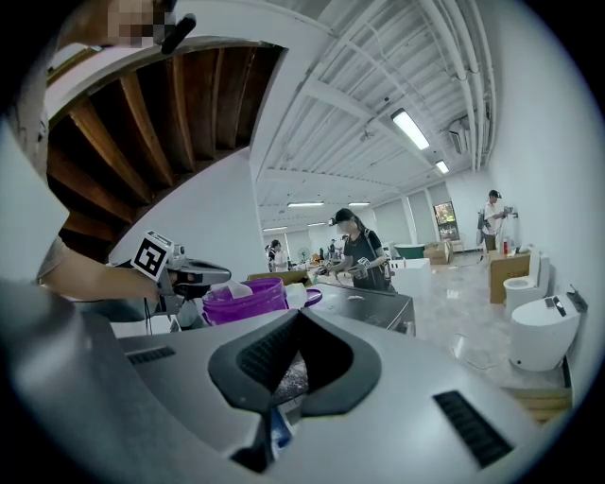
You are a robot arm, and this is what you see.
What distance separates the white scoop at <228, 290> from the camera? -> 31.1 centimeters
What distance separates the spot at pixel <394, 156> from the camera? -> 255.6 centimeters
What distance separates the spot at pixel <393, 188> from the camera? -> 407.1 centimeters
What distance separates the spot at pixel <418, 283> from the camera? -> 215.0 centimeters
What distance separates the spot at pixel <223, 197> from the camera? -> 149.5 centimeters
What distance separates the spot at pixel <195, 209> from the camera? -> 130.3 centimeters
